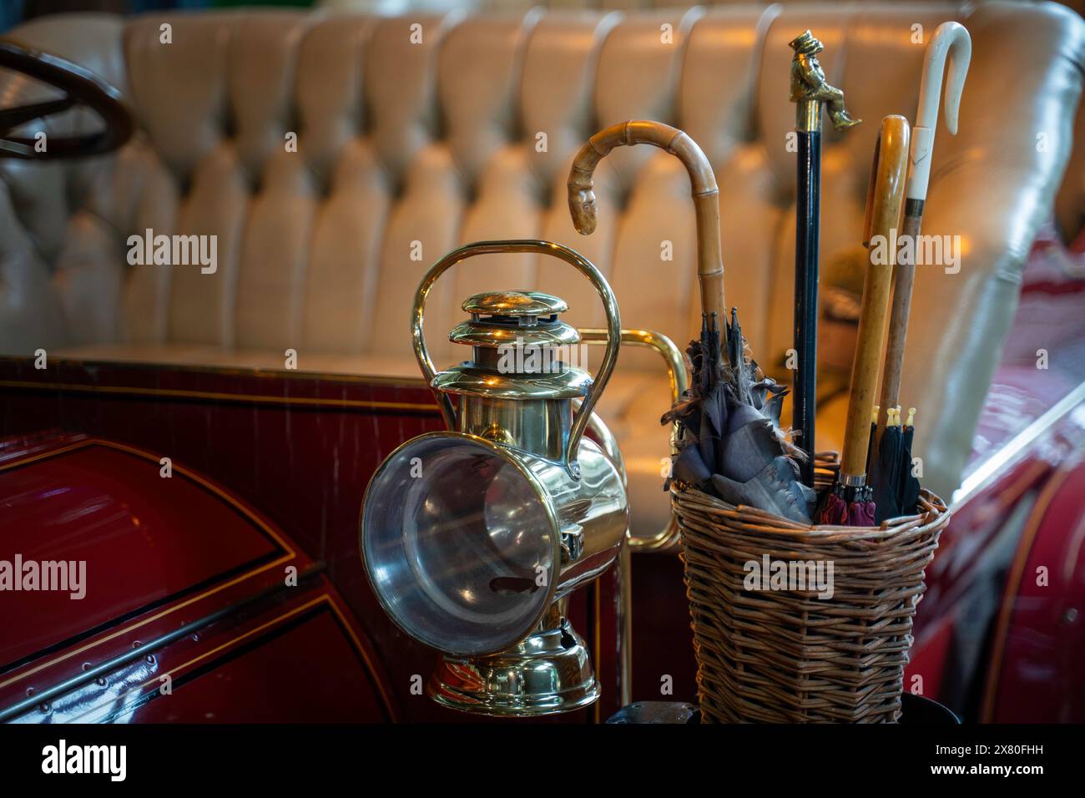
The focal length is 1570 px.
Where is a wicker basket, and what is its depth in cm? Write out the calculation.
Pixel: (799, 622)
Edge pixels: (691, 609), (912, 613)
Span in pixels = √((912 - 691)² + (613 - 609)²) = 221 px
Physical span ≈ 14.7 cm
Depth = focal length × physical span / span in pixels = 1570 × 14.7 / 221 = 104.4 cm
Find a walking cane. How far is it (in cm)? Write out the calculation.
Pixel: (921, 152)
Edge pixels: (878, 521), (947, 22)
Span in pixels = √((947 - 878)² + (521 - 22)²) = 504 px
Physical span ≈ 34.5 cm
Depth = focal length × physical span / span in pixels = 1570 × 34.5 / 504 = 107.5 cm
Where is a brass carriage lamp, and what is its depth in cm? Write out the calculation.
Pixel: (502, 502)
Edge pixels: (485, 714), (521, 241)
Span in pixels = √((521 - 485)² + (714 - 241)²) = 474 px
Physical span ≈ 32.4 cm
Depth = focal length × physical span / span in pixels = 1570 × 32.4 / 474 = 107.3 cm
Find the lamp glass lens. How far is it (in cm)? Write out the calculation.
Pixel: (456, 544)
Edge pixels: (418, 440), (498, 649)
Span in pixels = √((498 - 418)² + (649 - 440)²) = 224 px
Physical span ≈ 15.3 cm
Depth = focal length × physical span / span in pixels = 1570 × 15.3 / 224 = 107.2 cm
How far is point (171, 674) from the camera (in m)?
1.20
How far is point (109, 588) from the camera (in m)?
1.23
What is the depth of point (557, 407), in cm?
107.9
